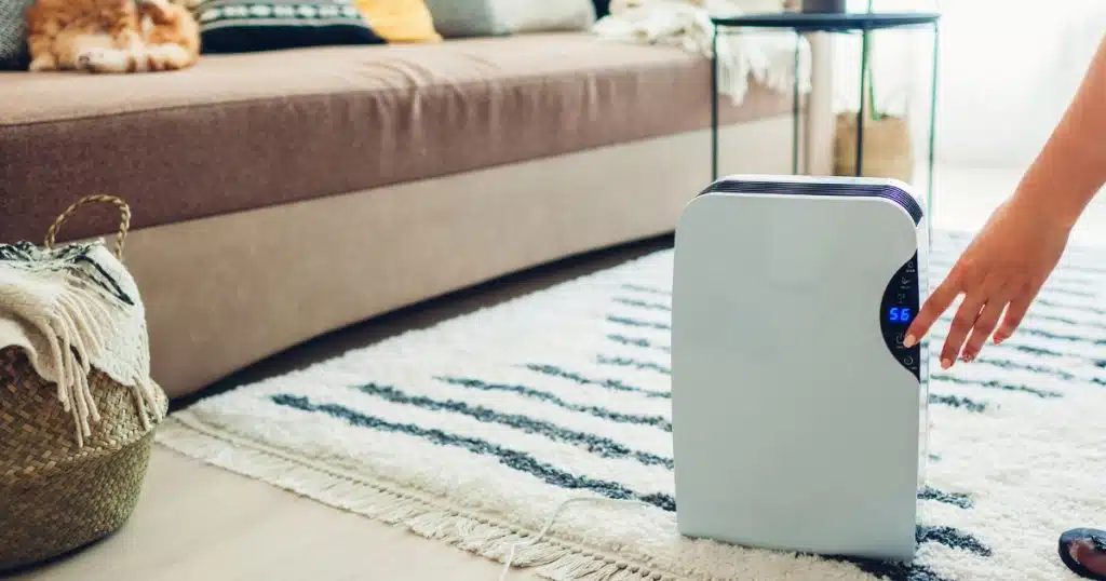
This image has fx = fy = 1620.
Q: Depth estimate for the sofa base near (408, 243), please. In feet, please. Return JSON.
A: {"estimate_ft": 9.8}
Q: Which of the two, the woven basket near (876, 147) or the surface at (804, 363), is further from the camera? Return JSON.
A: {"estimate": "woven basket near (876, 147)"}
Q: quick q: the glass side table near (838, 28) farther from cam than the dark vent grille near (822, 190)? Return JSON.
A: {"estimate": true}
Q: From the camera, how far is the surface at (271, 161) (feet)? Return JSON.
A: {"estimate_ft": 8.9}
